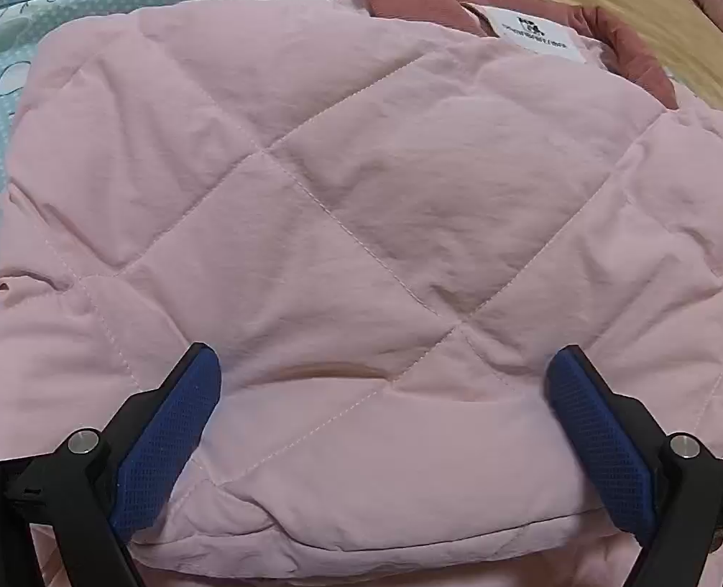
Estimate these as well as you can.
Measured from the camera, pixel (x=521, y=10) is 26 cm away.
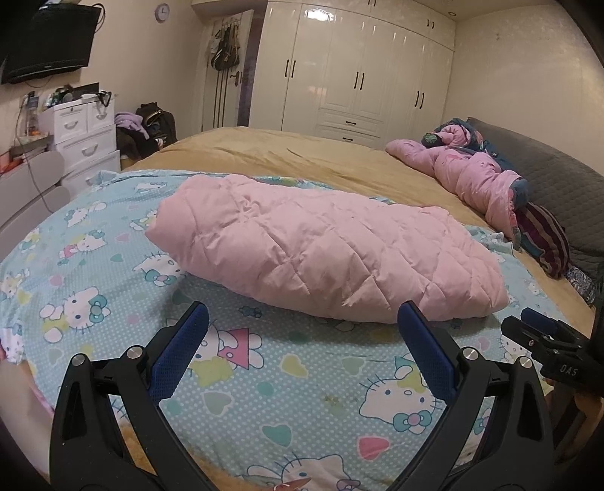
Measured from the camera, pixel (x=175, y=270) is 30 cm away.
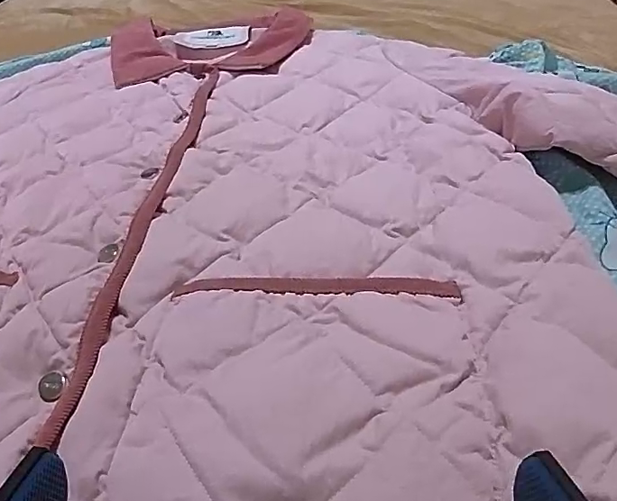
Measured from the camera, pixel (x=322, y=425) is 20 cm away.
